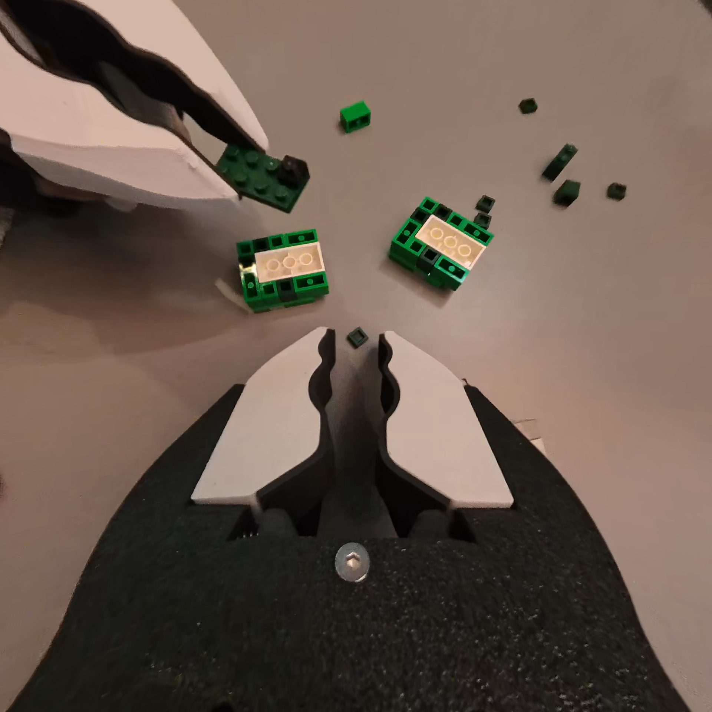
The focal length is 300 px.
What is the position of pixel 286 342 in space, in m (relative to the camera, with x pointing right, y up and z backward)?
(-0.036, 0.007, -0.153)

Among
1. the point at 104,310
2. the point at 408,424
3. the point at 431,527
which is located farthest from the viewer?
the point at 104,310

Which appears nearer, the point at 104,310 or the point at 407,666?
the point at 407,666

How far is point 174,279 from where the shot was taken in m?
0.161

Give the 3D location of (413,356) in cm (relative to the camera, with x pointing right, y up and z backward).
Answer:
(2.1, 0.0, -10.7)

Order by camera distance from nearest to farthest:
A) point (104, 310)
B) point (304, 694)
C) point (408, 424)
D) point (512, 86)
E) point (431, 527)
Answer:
point (304, 694), point (431, 527), point (408, 424), point (104, 310), point (512, 86)

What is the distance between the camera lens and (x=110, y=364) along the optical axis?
15.0cm

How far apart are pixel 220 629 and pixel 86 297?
184 millimetres

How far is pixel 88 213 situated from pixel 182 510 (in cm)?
19.6

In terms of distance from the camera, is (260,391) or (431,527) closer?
(431,527)

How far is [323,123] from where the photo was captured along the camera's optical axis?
7.32 inches

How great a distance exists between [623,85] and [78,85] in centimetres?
29.1

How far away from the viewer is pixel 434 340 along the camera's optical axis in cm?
15.3

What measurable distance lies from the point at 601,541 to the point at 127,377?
0.186 m

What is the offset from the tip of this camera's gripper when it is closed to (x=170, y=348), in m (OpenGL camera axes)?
(-0.095, -0.006, -0.009)

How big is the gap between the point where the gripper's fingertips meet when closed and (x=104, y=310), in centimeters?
13.4

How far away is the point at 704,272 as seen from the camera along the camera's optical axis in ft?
0.530

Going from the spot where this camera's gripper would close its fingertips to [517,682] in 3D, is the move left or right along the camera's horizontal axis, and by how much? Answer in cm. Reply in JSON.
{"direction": "right", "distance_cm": 2.0}

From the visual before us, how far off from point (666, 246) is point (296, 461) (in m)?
0.226

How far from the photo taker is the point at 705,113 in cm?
18.7

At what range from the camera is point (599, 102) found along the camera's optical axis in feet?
0.622

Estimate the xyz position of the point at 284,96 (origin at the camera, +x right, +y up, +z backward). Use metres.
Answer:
(-0.046, 0.166, -0.191)

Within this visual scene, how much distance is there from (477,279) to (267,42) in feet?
0.708

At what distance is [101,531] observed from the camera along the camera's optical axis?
0.132m

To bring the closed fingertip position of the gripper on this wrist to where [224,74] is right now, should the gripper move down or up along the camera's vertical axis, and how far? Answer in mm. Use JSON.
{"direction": "up", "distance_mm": 84}

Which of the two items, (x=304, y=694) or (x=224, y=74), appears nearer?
(x=304, y=694)

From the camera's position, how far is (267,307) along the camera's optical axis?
153 millimetres
